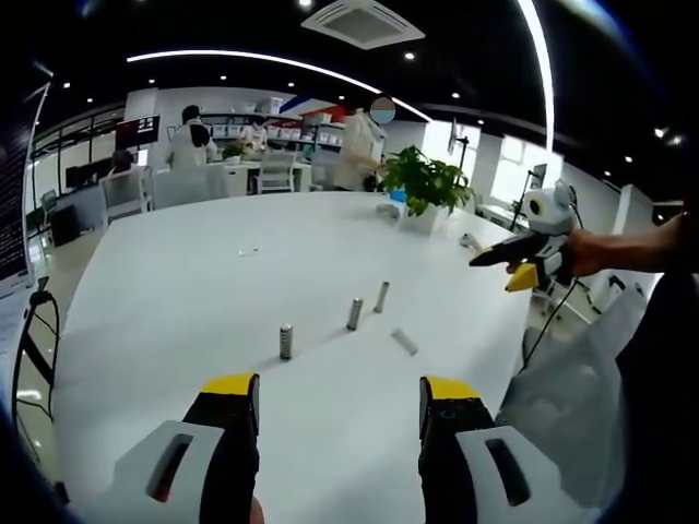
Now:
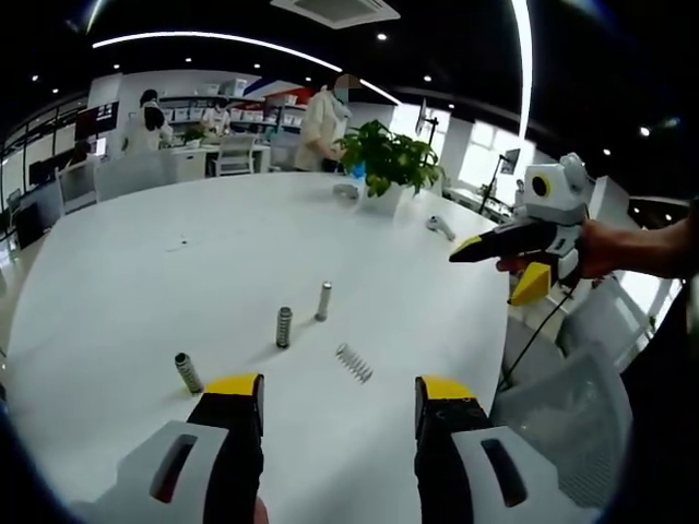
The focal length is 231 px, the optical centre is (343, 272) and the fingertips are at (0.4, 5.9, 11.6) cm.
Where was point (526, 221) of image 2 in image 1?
[529, 233]
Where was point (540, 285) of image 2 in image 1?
[527, 278]
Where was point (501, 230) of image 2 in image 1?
[508, 242]
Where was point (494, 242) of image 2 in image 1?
[502, 251]
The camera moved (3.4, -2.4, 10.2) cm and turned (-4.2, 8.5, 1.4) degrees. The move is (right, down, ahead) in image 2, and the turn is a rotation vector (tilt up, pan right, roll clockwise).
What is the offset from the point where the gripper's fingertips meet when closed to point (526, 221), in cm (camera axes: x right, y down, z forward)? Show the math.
Same point in image 1: (529, 233)
Lens distortion: too large to triangulate
Depth by eye: about 21.0 cm
Right of the camera: about 22.3 cm
Down from the camera: about -6.2 cm
From the fingertips = (right, down, depth) - fingertips = (22.3, -6.2, 21.0) - (0.4, 5.9, 11.6) = (21.9, -12.1, 9.4) cm
Between the fingers? no
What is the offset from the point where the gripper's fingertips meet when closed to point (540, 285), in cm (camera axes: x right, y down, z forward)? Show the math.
Same point in image 1: (527, 278)
Lens distortion: too large to triangulate
Depth by eye: about 13.2 cm
Right of the camera: about 15.4 cm
Down from the camera: about 1.1 cm
From the fingertips = (right, down, depth) - fingertips = (15.4, 1.1, 13.2) - (0.4, 5.9, 11.6) = (15.0, -4.8, 1.6) cm
Between the fingers? no
